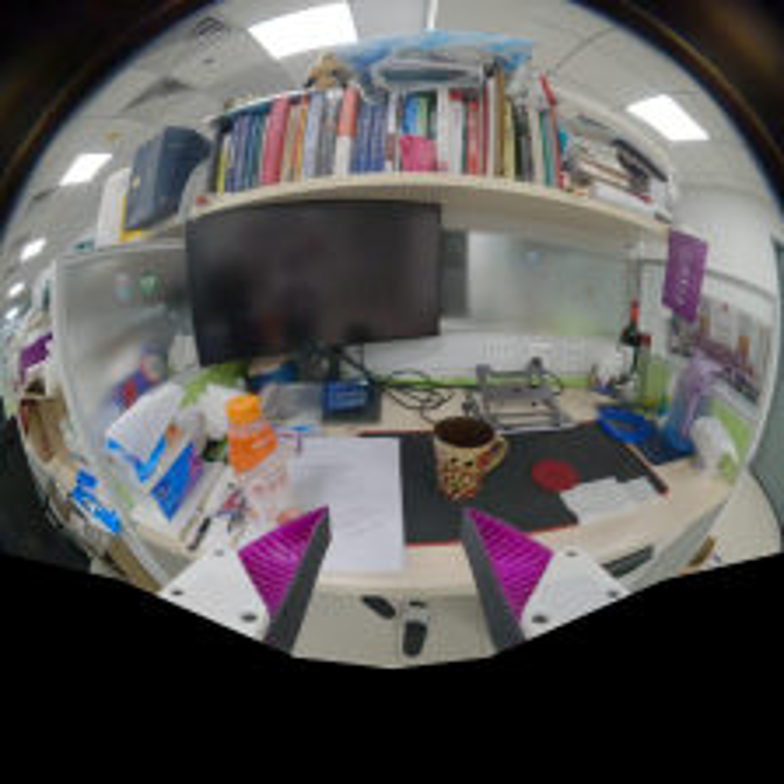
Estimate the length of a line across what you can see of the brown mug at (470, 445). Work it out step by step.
Actual span ≈ 12.6 cm
Edge pixels: (470, 418), (470, 495)
Span in the image = 495 - 418 = 77 px
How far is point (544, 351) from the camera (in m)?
0.796
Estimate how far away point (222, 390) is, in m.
0.636
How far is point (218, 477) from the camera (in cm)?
50.5
